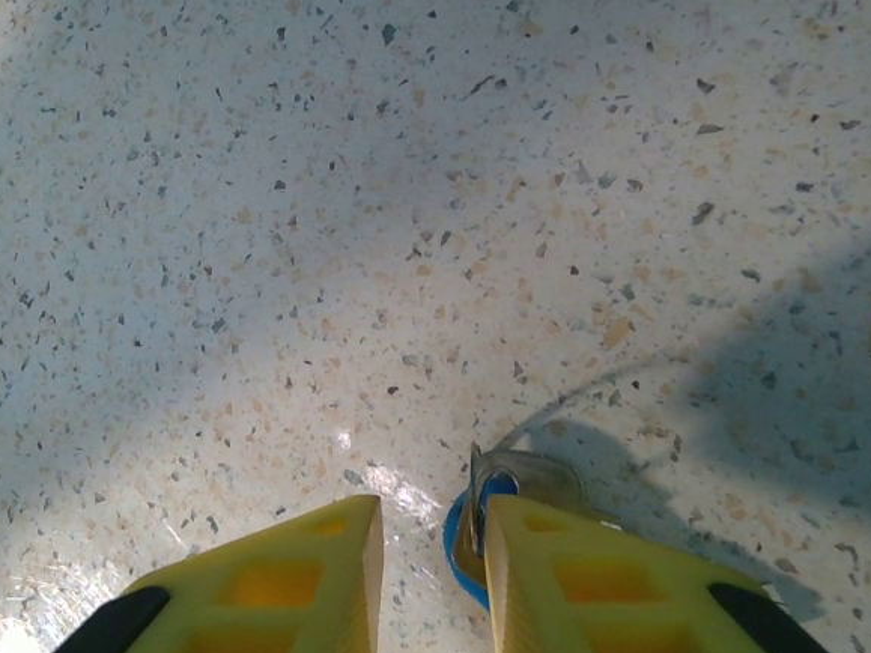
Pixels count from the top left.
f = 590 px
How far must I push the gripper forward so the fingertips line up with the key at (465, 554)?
0.7 cm
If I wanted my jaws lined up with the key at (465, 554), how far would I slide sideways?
right by 0.6 cm
